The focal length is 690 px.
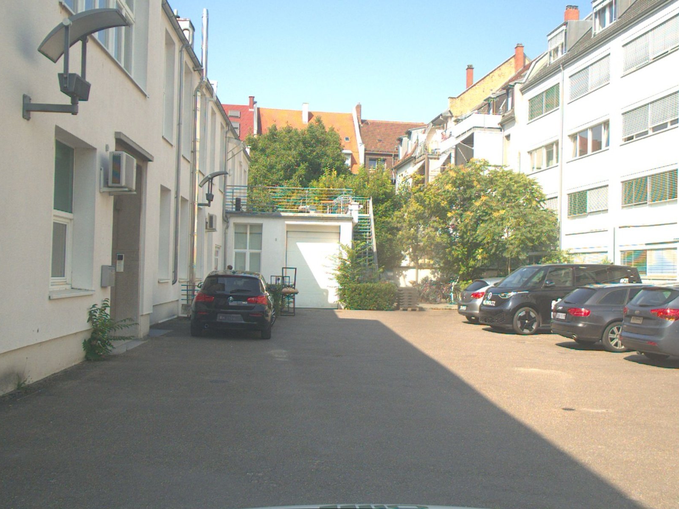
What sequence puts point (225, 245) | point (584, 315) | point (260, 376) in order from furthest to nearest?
point (225, 245) → point (584, 315) → point (260, 376)

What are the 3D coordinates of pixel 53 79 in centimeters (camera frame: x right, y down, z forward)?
(-360, -210, 861)

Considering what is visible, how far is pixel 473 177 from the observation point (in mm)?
37986

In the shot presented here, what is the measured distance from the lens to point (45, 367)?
867cm

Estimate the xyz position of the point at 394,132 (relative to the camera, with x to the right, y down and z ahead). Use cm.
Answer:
(637, -1351, 7931)

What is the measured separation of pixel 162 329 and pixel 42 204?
27.1 ft

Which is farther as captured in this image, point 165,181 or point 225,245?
point 225,245

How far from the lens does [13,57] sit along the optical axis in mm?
7479

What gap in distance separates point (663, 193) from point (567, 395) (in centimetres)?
2699

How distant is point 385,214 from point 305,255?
38.9 feet

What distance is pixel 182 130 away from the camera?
20.4 metres

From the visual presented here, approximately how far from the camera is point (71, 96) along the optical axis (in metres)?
7.79

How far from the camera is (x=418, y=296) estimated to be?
3328 cm

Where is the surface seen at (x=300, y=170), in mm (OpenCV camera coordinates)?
(-3435, -6984, 59783)

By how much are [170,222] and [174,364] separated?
920cm

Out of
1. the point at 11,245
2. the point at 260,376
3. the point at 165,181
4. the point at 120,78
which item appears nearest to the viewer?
the point at 11,245

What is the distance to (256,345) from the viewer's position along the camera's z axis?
1388 centimetres

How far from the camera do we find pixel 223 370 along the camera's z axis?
10.1m

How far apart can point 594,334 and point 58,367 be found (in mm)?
10800

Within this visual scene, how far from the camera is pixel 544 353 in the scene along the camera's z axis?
13.4 metres

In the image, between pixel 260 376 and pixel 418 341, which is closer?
pixel 260 376

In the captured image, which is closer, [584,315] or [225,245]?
[584,315]

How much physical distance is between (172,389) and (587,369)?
22.3ft
